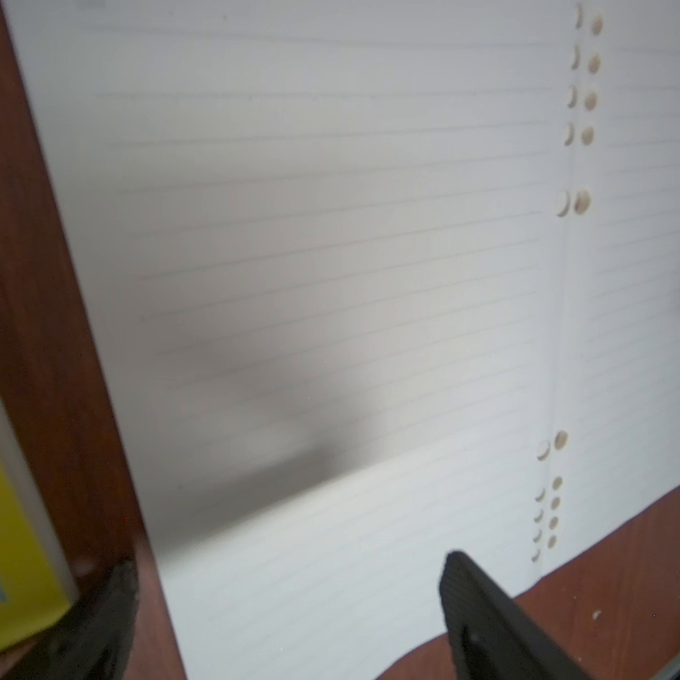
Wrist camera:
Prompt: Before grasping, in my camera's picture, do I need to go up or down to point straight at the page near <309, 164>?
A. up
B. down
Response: A

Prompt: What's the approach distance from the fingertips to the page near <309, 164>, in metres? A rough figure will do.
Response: 0.04 metres

